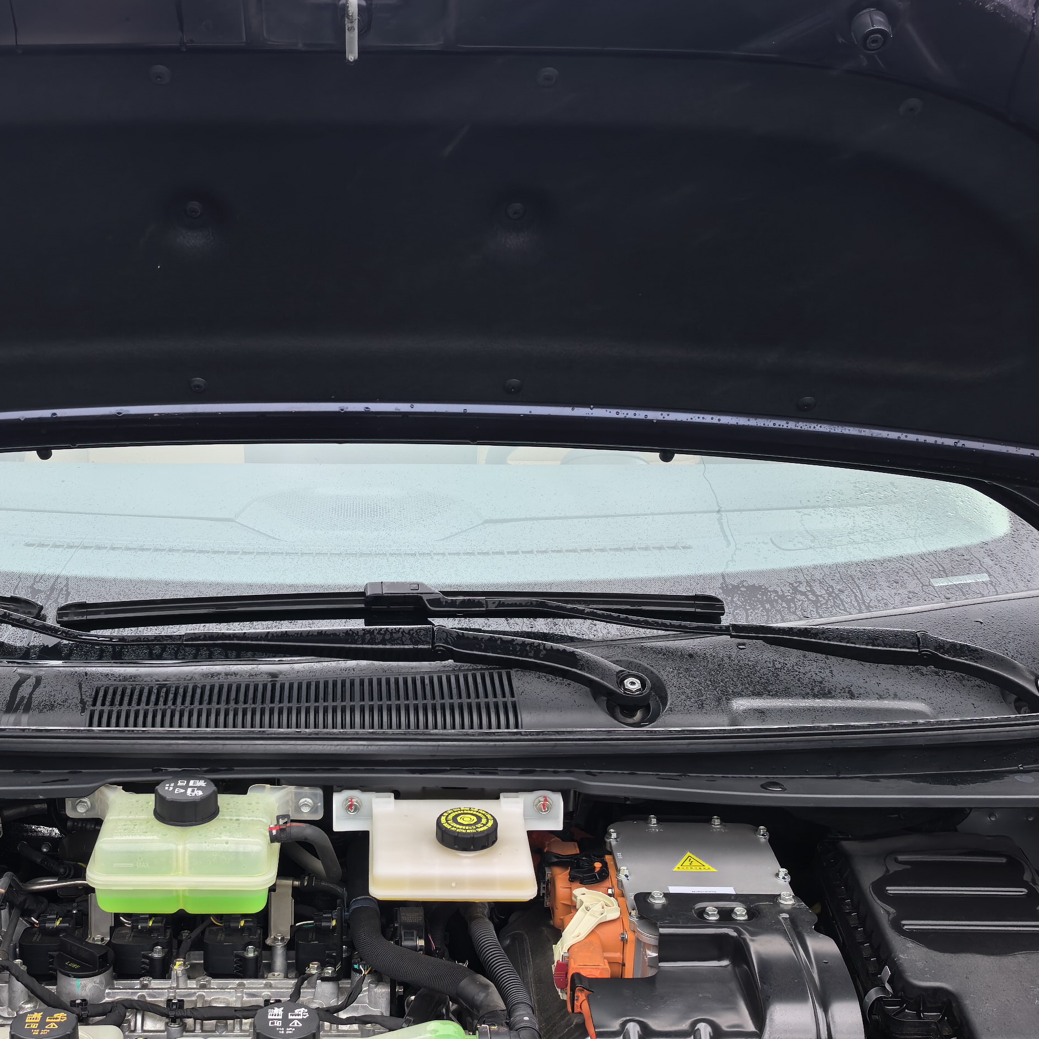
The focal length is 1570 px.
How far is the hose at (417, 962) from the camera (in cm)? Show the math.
Opposite edges: (346, 856), (505, 1022)
True size ~ 17.7 cm
Apparent size = sqrt((505 - 346)**2 + (1022 - 856)**2) = 230 px
Distance = focal length * true size / apparent size = 1570 * 17.7 / 230 = 120.8 cm
